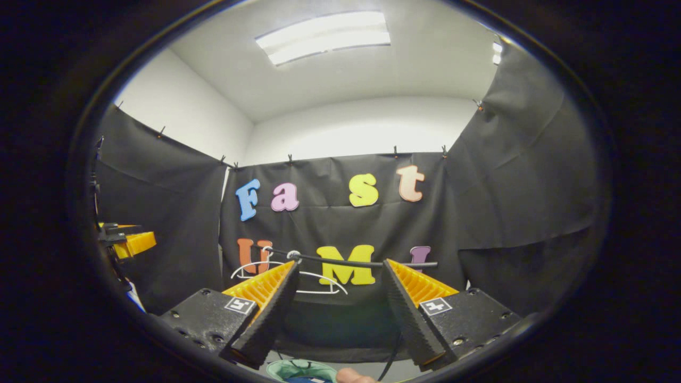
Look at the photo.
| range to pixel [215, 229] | 41.6 inches. |
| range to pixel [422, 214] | 40.0 inches. |
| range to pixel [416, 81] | 67.4 inches. |
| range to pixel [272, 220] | 44.5 inches. |
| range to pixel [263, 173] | 51.4 inches. |
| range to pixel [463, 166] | 35.1 inches. |
